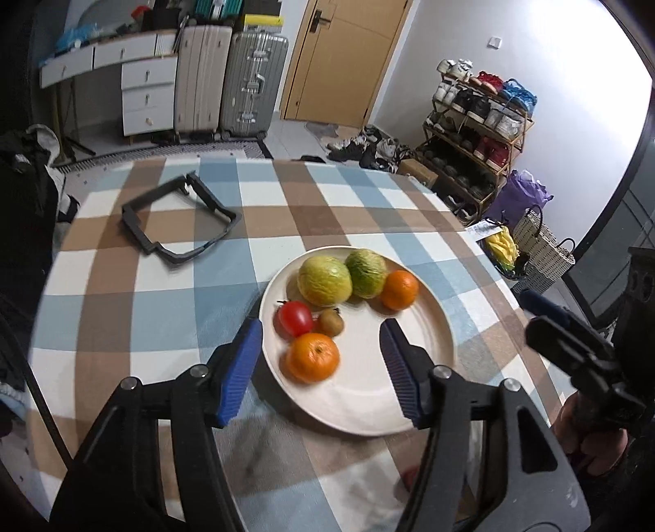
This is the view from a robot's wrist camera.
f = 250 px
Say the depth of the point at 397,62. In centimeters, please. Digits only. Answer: 186.5
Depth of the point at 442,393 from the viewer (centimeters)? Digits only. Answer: 6.4
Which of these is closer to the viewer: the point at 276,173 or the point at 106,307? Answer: point at 106,307
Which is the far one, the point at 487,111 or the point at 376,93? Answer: point at 376,93
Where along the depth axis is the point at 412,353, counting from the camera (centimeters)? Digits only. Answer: 8.7
